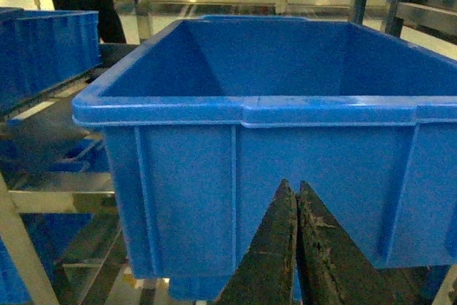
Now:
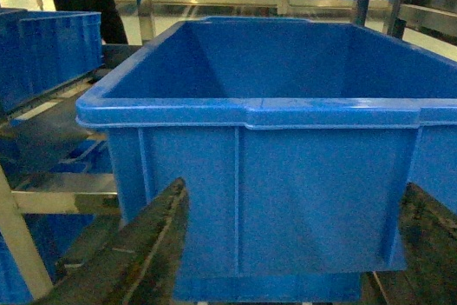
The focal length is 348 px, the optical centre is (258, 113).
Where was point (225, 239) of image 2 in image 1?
[222, 237]
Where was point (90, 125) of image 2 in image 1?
[86, 124]
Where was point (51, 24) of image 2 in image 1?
[48, 23]
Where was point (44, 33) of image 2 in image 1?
[41, 32]
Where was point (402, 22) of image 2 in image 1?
[400, 20]
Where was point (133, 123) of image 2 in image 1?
[130, 122]
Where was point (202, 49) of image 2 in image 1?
[200, 48]
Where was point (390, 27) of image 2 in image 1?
[388, 25]
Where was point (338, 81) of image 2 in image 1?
[336, 79]
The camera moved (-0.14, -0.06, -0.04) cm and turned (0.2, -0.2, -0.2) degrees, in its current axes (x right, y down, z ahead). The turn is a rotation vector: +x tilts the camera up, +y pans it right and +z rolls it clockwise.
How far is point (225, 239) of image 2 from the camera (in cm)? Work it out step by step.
In image 1: (222, 237)
Lens distortion: small
Without the rotation = (222, 237) rotated by (-0.2, 0.2, 0.2) degrees = (223, 238)
Parallax in x = 223 − 225 = -2 px, too small to triangulate
Depth by eye ≈ 28.4 cm
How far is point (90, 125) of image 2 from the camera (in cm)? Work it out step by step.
In image 1: (86, 124)
Lens distortion: small
Without the rotation = (86, 124) rotated by (-0.2, 0.2, 0.2) degrees = (87, 125)
Parallax in x = 87 − 90 = -3 px, too small to triangulate
Depth by eye ≈ 22.7 cm
